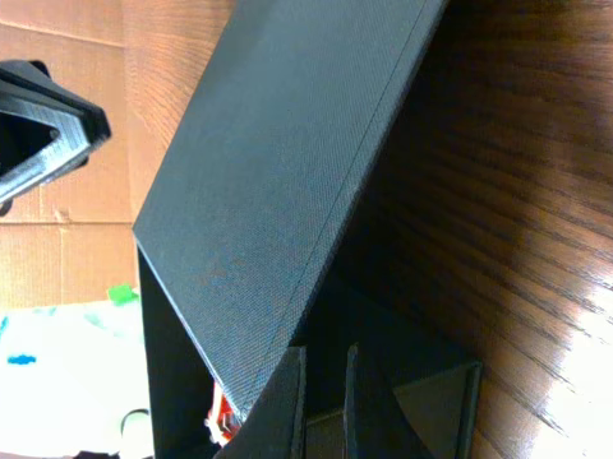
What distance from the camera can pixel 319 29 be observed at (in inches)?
5.58

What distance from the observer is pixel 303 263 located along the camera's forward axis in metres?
0.10

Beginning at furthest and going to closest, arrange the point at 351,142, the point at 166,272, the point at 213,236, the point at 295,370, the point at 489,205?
the point at 166,272, the point at 213,236, the point at 489,205, the point at 351,142, the point at 295,370

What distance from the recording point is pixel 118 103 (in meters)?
0.81

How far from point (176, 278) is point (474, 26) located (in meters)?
0.14

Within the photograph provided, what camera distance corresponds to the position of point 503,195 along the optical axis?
12.4 centimetres

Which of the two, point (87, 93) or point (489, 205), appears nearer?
point (489, 205)

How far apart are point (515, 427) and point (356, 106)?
0.11m

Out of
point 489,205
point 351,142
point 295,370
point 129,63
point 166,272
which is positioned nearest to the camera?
point 295,370

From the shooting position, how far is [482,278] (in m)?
0.13

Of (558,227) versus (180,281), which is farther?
(180,281)

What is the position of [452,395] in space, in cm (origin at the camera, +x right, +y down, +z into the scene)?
(4.6, 5.3, 13.2)

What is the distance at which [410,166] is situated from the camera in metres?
0.16

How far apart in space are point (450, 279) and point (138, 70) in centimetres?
68.5

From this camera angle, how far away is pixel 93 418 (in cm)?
100.8

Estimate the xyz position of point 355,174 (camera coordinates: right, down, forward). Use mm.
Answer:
(12, -13, 100)

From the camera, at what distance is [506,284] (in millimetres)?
127

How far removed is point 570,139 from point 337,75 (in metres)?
0.06

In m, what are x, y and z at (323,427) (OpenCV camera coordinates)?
(0.004, 0.049, 0.103)

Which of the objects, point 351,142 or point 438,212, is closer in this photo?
point 351,142

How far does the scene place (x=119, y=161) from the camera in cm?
83.9

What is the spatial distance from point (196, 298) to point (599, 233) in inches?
4.77

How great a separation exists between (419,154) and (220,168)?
0.08 metres
